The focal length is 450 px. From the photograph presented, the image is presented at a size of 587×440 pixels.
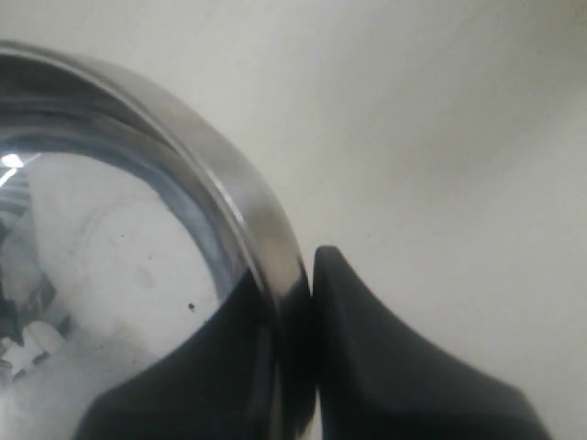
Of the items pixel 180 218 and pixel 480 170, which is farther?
pixel 480 170

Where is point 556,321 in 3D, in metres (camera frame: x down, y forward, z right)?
(0.056, 0.212, 0.123)

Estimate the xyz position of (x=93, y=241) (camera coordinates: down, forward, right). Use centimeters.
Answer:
(1.3, 14.5, -6.3)

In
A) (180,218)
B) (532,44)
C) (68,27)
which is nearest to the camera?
(180,218)

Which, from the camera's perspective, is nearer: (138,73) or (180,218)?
(180,218)

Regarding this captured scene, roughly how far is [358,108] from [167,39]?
0.10 metres

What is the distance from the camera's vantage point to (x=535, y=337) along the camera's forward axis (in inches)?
8.43

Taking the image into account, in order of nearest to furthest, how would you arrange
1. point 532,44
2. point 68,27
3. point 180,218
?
point 180,218
point 532,44
point 68,27

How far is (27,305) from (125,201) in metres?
0.05

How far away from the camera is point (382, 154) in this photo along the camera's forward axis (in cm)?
21.6

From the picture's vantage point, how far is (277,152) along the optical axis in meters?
0.22

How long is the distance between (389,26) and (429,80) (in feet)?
0.10

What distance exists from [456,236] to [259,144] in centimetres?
10.5

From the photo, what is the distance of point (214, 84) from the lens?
225 mm

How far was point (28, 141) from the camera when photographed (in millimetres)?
145

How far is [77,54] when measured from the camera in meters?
0.23

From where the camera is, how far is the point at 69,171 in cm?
14.5

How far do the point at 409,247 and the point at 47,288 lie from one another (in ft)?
0.51

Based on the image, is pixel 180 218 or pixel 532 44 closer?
pixel 180 218

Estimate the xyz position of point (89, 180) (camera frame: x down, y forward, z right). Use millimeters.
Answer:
(-6, 144, -64)

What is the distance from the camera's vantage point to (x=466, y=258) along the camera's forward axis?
21.5 centimetres

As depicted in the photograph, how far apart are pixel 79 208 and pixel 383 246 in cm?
13.7

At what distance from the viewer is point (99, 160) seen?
14.3 centimetres
